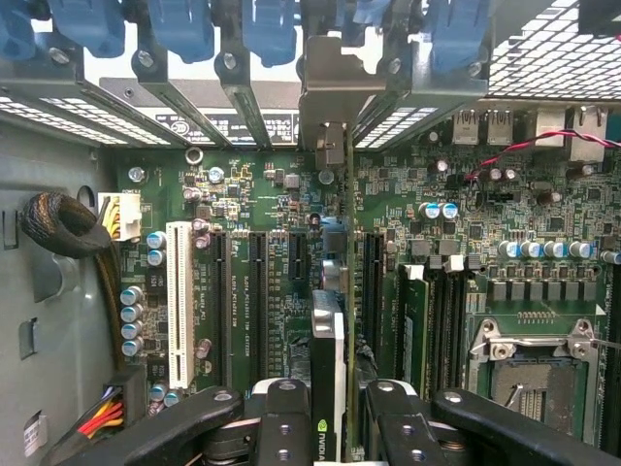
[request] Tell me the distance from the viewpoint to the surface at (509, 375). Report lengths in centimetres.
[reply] Depth: 21.5 cm.
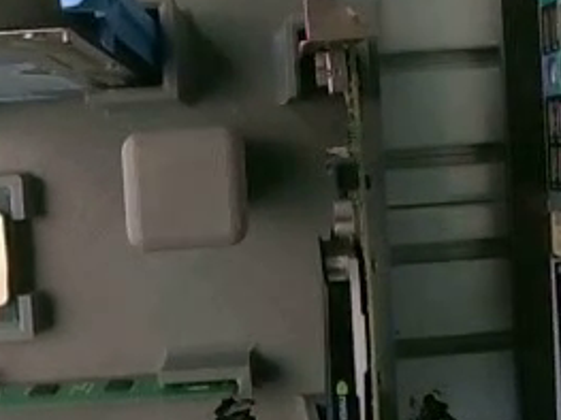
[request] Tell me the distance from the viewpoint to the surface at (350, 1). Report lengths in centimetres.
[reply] Depth: 34.0 cm.
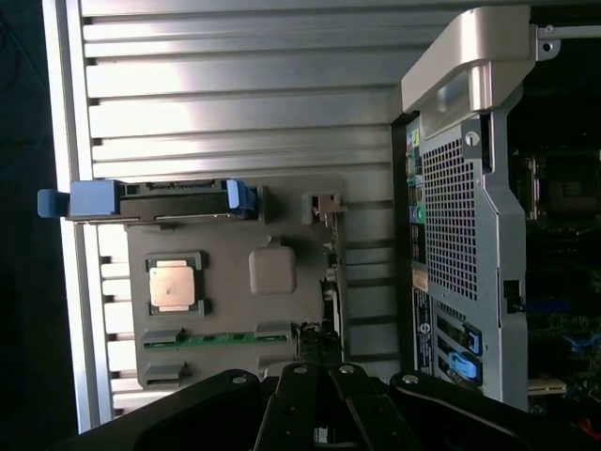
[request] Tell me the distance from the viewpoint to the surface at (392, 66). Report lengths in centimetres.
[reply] Depth: 37.5 cm.
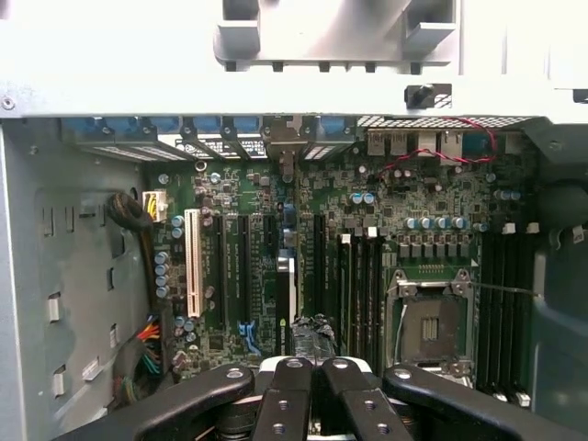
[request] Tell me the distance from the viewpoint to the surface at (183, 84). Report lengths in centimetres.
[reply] Depth: 14.1 cm.
